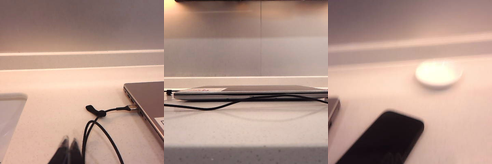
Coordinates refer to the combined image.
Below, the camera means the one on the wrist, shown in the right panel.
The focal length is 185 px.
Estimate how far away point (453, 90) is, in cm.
39.2
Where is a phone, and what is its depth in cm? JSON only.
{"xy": [384, 138], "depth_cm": 27.9}
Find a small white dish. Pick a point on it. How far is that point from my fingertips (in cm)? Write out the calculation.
Where the fingertips would meet: at (393, 161), depth ≈ 9.6 cm
Small white dish: at (438, 73), depth ≈ 44.0 cm
Forward = object depth - fingertip depth = 44.0 - 9.6 = 34.4 cm
Right of the fingertips ≈ 7.3 cm
Down from the fingertips ≈ -7.6 cm
Total distance = √(forward² + right² + down²) = √(34.4² + 7.3² + (-7.6)²) = 36.0 cm
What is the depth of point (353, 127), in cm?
31.9
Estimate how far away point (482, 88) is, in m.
0.389
